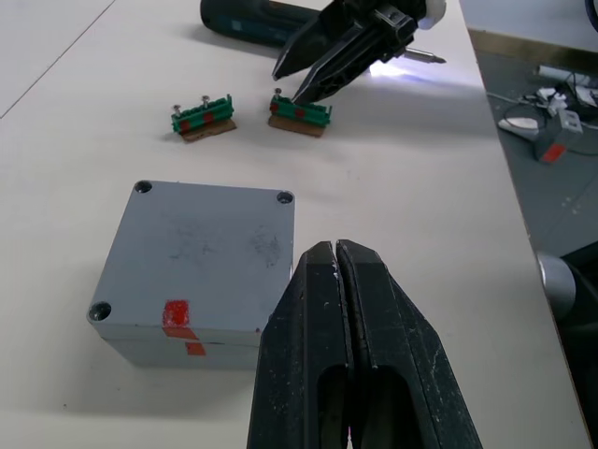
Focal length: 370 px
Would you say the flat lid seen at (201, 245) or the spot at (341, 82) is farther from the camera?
the spot at (341, 82)
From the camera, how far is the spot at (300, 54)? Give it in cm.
About 29.6 cm.
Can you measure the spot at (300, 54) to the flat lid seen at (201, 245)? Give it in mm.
Around 208 mm.
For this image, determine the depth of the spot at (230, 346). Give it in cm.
Its depth is about 15.0 cm.
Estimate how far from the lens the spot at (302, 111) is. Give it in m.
That's 0.285 m.
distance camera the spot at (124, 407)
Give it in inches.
Roughly 6.5 in from the viewpoint.
